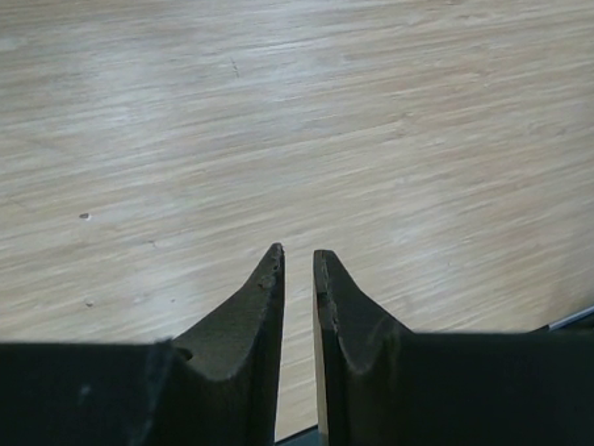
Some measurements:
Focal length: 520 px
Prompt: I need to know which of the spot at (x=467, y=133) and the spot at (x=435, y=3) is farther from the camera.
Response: The spot at (x=467, y=133)

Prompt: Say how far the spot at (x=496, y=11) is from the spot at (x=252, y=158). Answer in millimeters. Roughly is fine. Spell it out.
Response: One hundred fifty-three millimetres

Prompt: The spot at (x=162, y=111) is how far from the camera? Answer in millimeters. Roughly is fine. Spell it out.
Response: Two hundred twenty-six millimetres

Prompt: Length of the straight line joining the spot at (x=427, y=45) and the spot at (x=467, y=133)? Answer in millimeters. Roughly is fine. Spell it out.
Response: Seventy-three millimetres

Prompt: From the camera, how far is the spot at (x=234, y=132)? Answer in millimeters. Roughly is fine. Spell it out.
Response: Two hundred forty-seven millimetres

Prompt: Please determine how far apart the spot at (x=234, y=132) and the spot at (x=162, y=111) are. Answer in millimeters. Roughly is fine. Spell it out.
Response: Thirty-six millimetres

